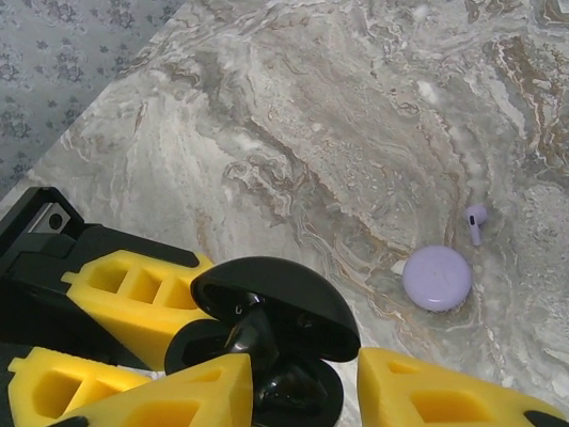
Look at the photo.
After the pale lavender disc and the lid trade places, the lid ends up on which side of where it started in the image, left or right?
Right.
In this frame rotated by 180 degrees, is the pale lavender disc to the left or right of the lid?
Left.
With a depth crop keeping only points farther than some threshold, which of the lid or the pale lavender disc could be kept while the other is removed?
The pale lavender disc.
